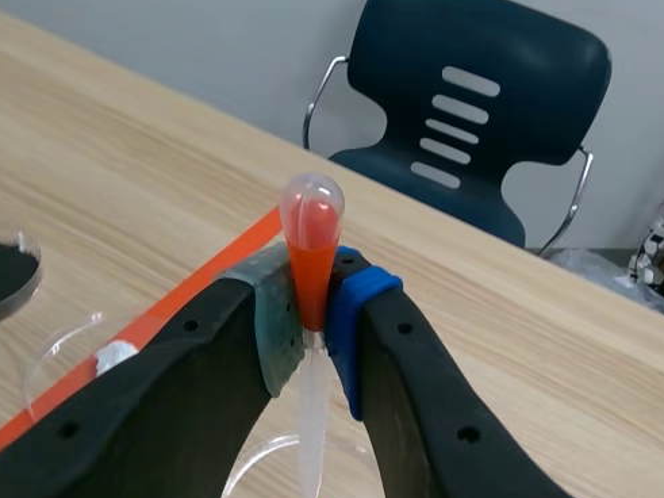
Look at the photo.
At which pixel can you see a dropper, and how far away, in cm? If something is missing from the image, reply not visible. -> (310, 251), 9.0cm
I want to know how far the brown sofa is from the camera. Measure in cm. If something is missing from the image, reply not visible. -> not visible
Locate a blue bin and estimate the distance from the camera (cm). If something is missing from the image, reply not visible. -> not visible
